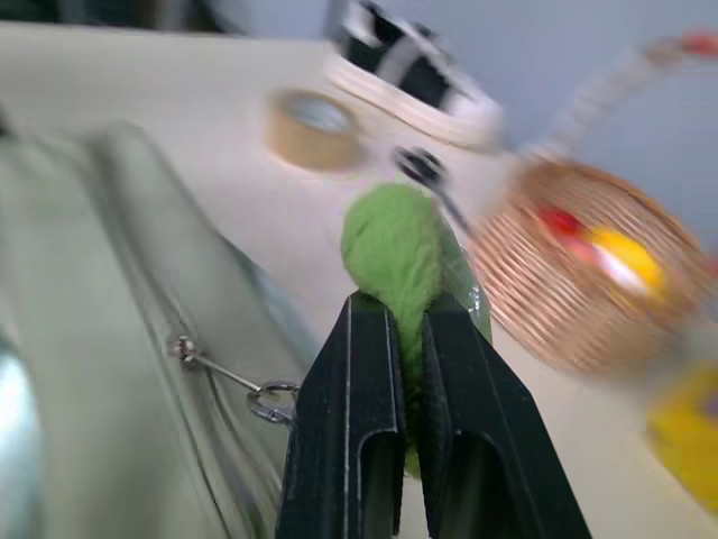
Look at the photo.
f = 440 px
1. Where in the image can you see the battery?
There isn't a battery in this view.
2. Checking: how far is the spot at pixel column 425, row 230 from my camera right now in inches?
About 3.4 inches.
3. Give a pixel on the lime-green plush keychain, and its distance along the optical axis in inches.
column 405, row 252, 3.2 inches
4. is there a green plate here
No.
